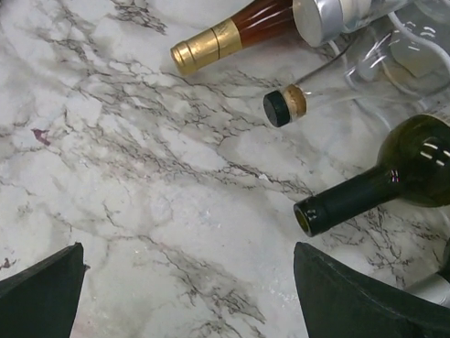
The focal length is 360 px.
The dark green bottle located at column 431, row 164 sits 21.0 cm from the gripper's fingertips.
The distance between the lens and the amber bottle located at column 266, row 19 is 31.9 cm.
The TCP must translate sideways to align with the amber bottle located at column 266, row 19, by 6.6 cm to the right.
